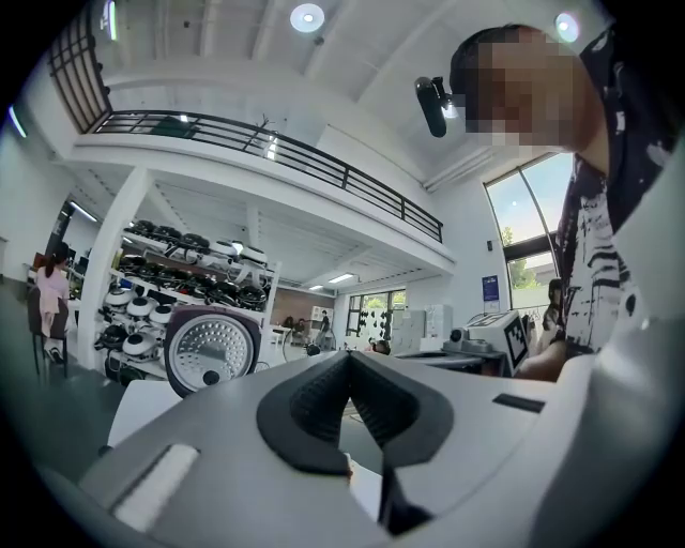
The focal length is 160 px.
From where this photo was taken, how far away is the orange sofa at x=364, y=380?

Orange sofa not visible.

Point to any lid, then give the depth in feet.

x=211, y=348, 1.1 ft

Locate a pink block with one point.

No pink block in view.

